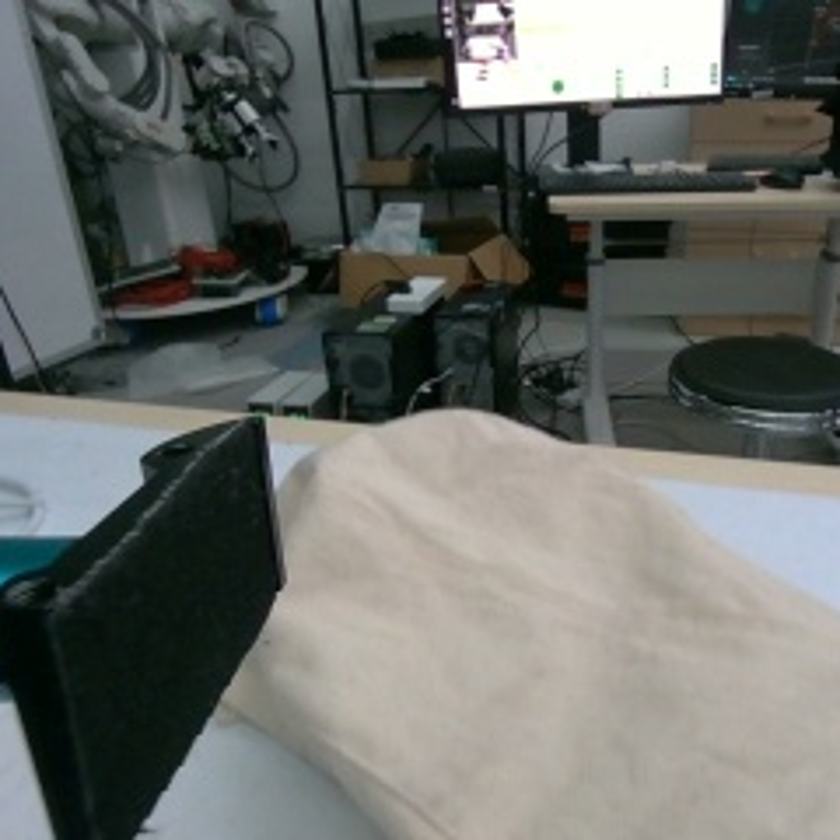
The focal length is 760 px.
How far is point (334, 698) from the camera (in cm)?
23.0
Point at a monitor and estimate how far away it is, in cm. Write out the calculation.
Location: (544, 54)
Edges: (449, 56), (719, 56)
Apparent size = 719 - 449 = 270 px
True size ≈ 58.9 cm
Distance from the camera = focal length * true size / apparent size = 760 * 58.9 / 270 = 165.8 cm
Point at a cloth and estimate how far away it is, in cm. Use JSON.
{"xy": [544, 673], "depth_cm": 25.7}
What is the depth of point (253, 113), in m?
2.875
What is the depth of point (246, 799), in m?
0.256
